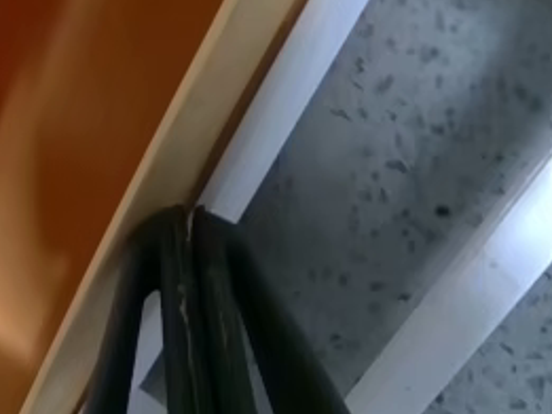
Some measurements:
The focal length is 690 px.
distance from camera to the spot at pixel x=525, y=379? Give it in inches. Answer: 6.6 inches
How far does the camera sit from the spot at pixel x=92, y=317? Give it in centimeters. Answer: 11.9 centimeters
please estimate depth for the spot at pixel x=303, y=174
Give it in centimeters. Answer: 17.6 centimeters
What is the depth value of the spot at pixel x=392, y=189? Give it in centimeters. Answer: 17.0 centimeters
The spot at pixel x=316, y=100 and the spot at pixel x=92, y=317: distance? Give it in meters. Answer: 0.081 meters
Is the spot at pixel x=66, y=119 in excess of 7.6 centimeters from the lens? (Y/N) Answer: Y
